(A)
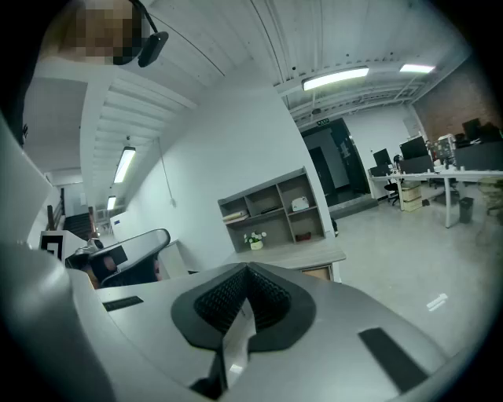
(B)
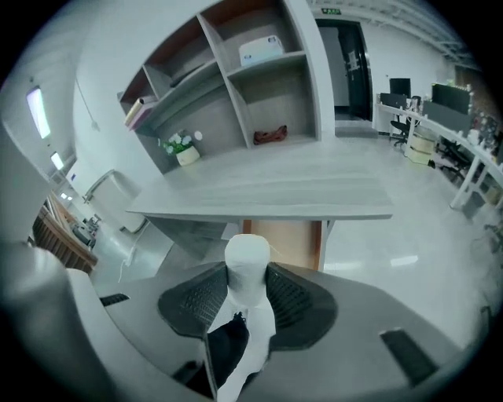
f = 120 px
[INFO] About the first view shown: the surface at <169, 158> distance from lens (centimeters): 153
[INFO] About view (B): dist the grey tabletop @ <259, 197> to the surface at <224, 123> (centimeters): 45
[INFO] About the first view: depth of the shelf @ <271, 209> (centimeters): 97
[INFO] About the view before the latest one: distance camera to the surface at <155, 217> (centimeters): 192
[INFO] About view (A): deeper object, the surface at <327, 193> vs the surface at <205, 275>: surface at <327, 193>
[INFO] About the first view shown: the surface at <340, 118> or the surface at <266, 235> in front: surface at <266, 235>
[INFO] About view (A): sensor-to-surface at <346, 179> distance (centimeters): 288
